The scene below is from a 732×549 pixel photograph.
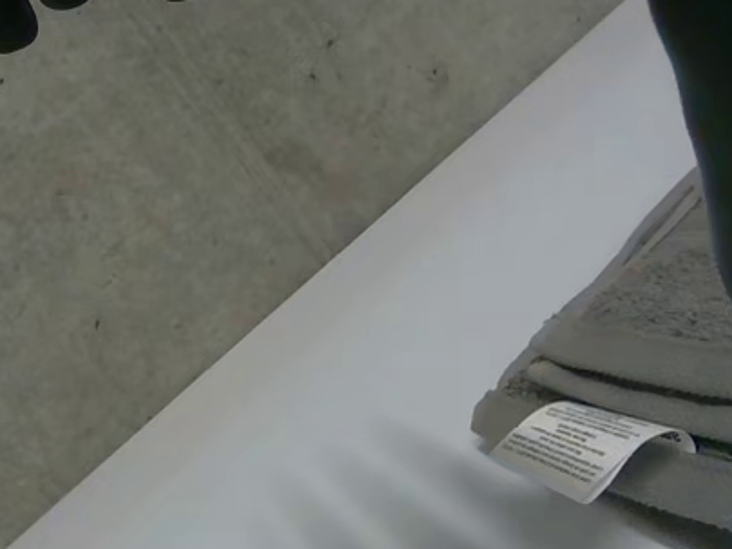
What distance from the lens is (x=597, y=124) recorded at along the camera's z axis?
0.54m

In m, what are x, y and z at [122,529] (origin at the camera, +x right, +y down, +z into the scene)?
(-0.165, 0.173, 0.475)

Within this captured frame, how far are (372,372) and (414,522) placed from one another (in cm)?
14.6

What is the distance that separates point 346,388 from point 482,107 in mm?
431

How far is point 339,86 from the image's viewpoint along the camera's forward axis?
699 millimetres

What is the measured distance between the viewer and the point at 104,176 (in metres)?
0.61

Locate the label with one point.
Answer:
[586,448]

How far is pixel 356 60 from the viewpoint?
0.70 meters

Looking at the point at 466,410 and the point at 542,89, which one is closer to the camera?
the point at 466,410

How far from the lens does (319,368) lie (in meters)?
0.49

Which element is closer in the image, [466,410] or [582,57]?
[466,410]

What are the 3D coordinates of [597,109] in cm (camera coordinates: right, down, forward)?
(17.9, -13.0, 57.0)

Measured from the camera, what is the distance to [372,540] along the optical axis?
0.30 metres

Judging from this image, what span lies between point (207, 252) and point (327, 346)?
198mm

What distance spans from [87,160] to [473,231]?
0.34m

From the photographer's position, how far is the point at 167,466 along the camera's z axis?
51.6cm

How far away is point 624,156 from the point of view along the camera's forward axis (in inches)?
18.20

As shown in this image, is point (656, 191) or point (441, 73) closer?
point (656, 191)
